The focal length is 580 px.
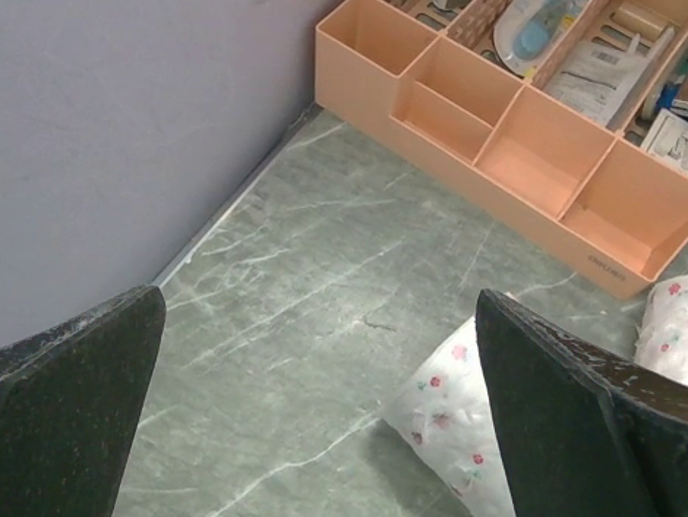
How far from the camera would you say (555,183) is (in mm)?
481

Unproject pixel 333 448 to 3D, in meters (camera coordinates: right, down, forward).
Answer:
(-0.008, 0.131, 0.402)

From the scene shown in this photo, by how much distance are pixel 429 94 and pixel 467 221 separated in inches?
4.37

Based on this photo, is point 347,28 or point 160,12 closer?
point 160,12

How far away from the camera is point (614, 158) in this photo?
437 millimetres

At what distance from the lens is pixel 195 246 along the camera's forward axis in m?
0.461

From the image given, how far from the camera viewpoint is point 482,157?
0.468 m

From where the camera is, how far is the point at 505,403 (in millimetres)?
131

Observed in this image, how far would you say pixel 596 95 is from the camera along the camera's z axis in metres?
0.528

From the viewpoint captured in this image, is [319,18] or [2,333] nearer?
[2,333]

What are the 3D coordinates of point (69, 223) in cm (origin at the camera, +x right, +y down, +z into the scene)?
(-16.7, -2.1, 34.5)

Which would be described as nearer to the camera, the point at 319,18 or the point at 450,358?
the point at 450,358

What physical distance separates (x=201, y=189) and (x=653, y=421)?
41.4 cm

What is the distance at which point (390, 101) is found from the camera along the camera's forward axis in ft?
1.521

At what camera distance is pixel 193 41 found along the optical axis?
350 millimetres

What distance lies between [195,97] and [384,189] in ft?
0.597

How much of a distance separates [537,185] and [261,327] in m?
0.256

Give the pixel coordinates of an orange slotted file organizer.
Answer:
(562, 53)
